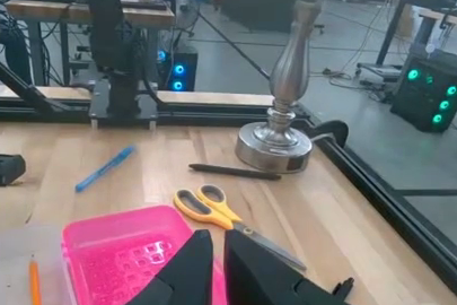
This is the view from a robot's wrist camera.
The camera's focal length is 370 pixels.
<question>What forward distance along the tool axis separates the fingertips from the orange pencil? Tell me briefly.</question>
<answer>23.0 centimetres forward.</answer>
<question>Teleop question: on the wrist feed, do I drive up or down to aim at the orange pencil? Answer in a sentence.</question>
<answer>Shift down.</answer>
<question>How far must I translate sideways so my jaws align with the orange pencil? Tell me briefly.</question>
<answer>Roughly 16.8 centimetres left for the orange pencil.</answer>
